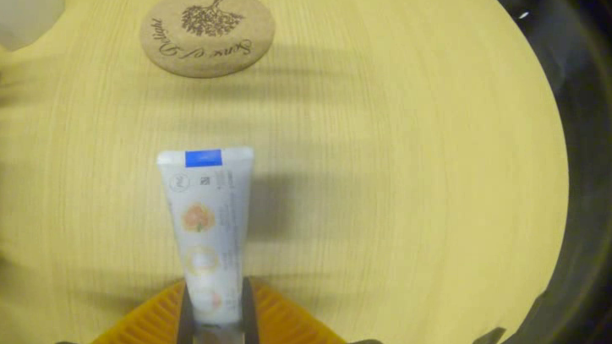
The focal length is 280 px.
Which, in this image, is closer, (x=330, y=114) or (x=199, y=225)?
(x=199, y=225)

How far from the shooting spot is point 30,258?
0.098 metres

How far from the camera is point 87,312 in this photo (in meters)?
0.106

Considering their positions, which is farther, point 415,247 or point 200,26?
point 415,247

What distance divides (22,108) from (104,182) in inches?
4.06

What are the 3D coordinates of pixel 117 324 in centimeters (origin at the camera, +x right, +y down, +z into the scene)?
(-7.0, 7.4, 7.5)

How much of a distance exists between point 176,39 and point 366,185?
158mm

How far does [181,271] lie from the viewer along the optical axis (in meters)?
0.129

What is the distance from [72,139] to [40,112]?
4.2 cm

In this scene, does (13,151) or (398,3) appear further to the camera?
(398,3)

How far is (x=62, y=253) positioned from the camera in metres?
0.107

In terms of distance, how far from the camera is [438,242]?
175mm

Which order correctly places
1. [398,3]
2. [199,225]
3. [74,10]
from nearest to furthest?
[199,225] → [74,10] → [398,3]

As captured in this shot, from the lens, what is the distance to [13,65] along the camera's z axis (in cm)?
10.4

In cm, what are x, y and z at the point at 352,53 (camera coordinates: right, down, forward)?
(4.0, -9.3, 17.8)

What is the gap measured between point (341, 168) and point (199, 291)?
0.351 feet

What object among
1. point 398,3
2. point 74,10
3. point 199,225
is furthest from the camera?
point 398,3

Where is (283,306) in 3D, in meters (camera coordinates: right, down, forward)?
(-0.006, 0.072, 0.115)

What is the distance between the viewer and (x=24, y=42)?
0.103m

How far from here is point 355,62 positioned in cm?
17.7

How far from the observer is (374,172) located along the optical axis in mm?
166

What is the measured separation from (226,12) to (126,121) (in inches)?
4.33

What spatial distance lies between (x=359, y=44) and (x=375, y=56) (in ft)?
0.050
